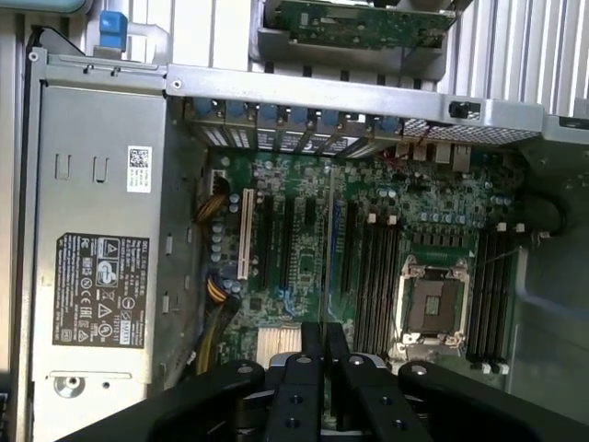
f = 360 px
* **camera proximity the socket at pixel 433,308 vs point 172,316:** Point 172,316
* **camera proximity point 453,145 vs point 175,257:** Point 175,257
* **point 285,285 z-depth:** 0.353 metres
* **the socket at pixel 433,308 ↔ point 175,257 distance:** 0.267 metres
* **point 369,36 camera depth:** 0.333 metres
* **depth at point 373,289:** 0.367 metres
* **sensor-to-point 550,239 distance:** 0.348 metres
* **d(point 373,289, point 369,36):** 0.243 metres
